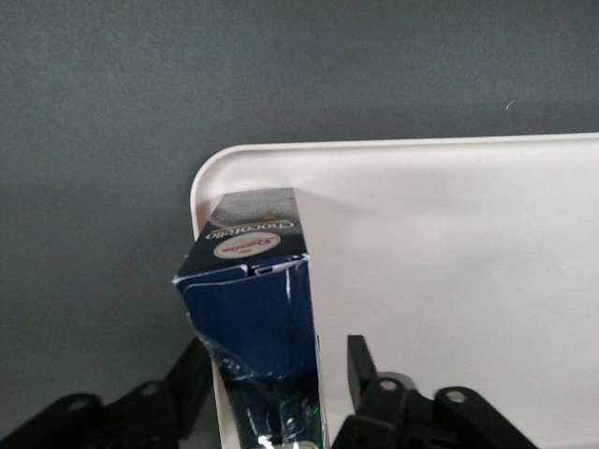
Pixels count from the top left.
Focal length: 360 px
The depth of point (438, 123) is 20.6 centimeters.
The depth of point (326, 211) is 20.3 centimeters.
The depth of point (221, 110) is 19.5 centimeters.
